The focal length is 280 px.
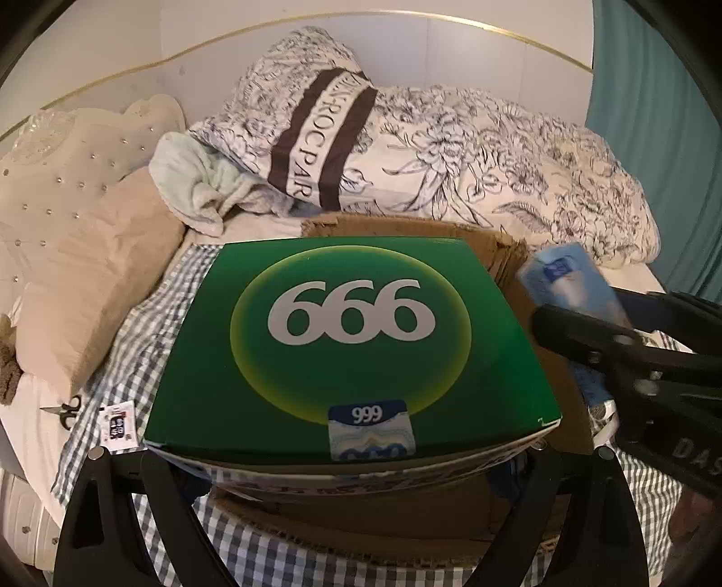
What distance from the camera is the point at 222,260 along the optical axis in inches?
3.40

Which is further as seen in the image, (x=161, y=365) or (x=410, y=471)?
(x=161, y=365)

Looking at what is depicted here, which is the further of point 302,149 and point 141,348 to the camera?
point 302,149

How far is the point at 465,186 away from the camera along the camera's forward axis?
1.319ft

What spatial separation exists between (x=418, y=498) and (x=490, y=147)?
0.552m

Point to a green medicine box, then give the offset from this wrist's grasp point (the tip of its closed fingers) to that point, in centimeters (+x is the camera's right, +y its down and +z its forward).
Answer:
(352, 334), offset (0.1, -2.9, -6.5)

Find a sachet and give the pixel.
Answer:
(120, 425)

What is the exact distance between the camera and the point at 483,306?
0.238 feet

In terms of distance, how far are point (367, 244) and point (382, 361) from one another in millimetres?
44

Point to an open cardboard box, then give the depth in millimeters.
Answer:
[510, 258], 251 millimeters

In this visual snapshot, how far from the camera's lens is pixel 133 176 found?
1.522ft

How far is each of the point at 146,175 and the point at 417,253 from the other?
68.3cm

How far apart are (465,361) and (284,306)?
47 mm

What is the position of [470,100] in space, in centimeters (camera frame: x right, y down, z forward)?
(27.9, -48.5, 46.5)

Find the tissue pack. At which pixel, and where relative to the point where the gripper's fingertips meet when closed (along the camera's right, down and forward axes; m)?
(569, 280), offset (0.091, -0.047, -0.042)

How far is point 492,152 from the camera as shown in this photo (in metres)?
0.403

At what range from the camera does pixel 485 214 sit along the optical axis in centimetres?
40.9

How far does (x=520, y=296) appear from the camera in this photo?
0.236m

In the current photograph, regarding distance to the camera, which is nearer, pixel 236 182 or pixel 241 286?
pixel 241 286

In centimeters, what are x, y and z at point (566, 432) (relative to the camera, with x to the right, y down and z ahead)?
(14.9, 8.5, 13.5)

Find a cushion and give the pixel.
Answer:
(86, 280)

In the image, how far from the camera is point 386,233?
0.270 metres
